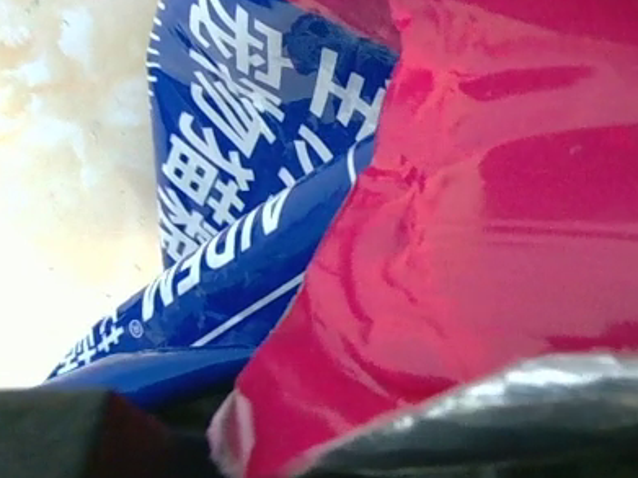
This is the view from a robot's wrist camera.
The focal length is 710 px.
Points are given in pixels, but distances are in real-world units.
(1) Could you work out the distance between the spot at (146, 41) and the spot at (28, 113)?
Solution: I get 3.4 centimetres.
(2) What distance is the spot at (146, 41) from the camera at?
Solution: Approximately 19.2 centimetres.
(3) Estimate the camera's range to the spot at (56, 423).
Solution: Maybe 3.6 centimetres.
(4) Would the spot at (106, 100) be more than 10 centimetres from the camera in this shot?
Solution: Yes
